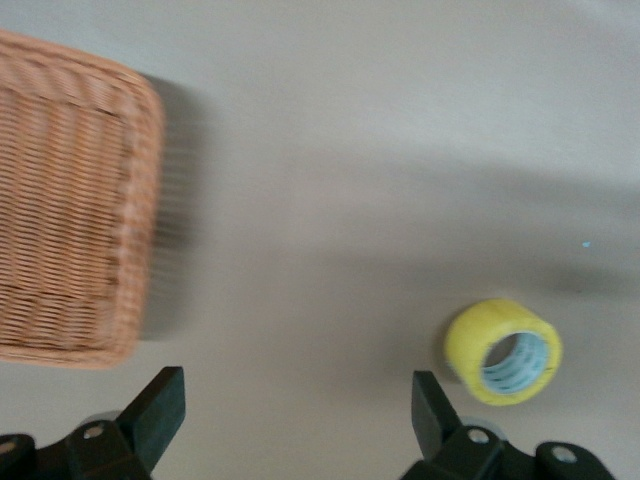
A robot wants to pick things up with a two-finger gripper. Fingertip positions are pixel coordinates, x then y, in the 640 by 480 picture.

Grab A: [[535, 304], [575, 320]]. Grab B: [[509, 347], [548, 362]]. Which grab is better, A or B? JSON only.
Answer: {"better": "B", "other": "finger_hits_object"}

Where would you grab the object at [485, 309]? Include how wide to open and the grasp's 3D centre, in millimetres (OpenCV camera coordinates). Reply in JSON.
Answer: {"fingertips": [[465, 397], [486, 357]], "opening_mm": 55, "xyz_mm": [176, 154, 445]}

